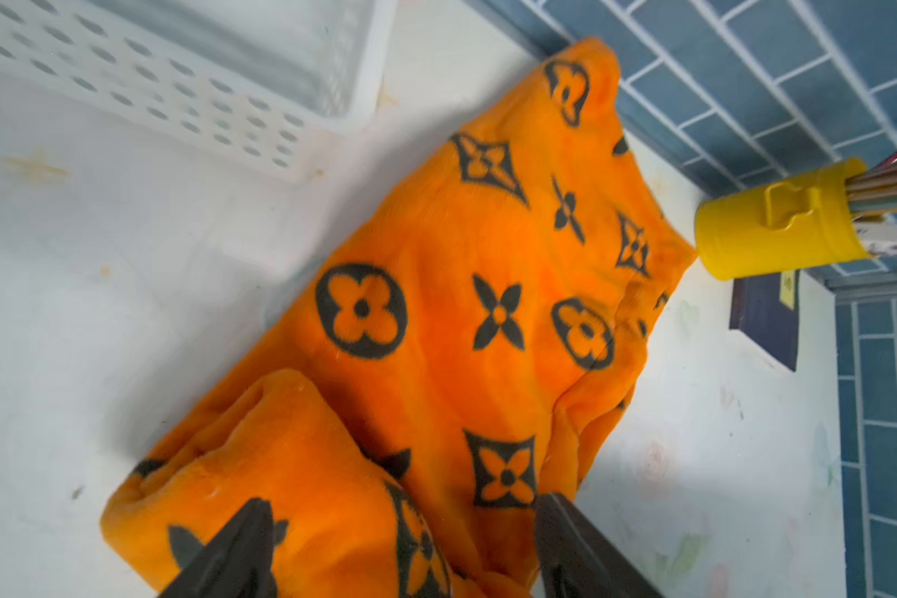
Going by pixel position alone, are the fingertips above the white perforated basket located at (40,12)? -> no
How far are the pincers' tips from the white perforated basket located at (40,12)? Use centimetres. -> 19.3
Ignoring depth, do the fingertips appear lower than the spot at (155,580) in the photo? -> no
